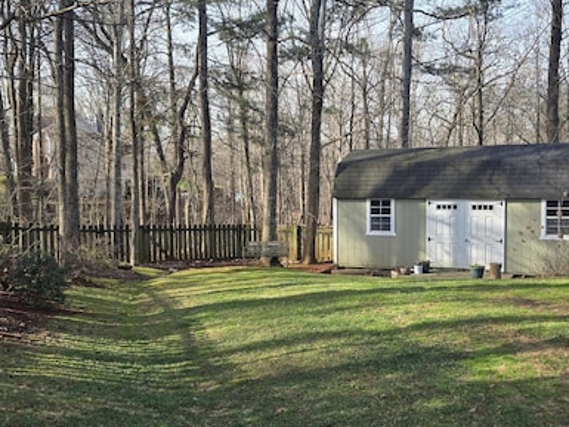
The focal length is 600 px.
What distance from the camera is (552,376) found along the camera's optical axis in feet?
16.9

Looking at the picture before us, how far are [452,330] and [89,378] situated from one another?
3981mm

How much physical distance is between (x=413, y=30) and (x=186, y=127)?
34.2 feet

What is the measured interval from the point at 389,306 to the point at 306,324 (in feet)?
5.04

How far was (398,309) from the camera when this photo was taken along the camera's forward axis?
842 cm

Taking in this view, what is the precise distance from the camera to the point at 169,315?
963 centimetres

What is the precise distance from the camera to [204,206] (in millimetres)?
22182

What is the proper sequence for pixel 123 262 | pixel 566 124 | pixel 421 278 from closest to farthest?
pixel 421 278 → pixel 123 262 → pixel 566 124

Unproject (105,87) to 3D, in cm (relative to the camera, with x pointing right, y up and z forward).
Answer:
(-769, 541, 2622)

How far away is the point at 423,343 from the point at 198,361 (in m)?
2.50

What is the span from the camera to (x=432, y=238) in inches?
709

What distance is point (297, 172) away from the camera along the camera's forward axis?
149ft

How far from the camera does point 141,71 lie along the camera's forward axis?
25.7m

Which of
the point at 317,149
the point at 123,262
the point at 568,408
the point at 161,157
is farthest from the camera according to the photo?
the point at 161,157

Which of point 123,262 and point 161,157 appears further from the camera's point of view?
point 161,157

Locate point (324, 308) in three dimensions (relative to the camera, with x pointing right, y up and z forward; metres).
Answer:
(0.59, -1.40, 8.87)

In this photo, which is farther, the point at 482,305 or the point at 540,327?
the point at 482,305

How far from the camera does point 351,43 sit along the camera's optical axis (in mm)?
26483

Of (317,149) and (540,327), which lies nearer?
(540,327)

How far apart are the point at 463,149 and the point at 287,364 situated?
587 inches

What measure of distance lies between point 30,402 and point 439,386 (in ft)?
10.9

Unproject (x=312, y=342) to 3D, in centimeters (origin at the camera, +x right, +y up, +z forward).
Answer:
(33, -148, 692)

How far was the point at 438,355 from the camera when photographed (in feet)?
19.8
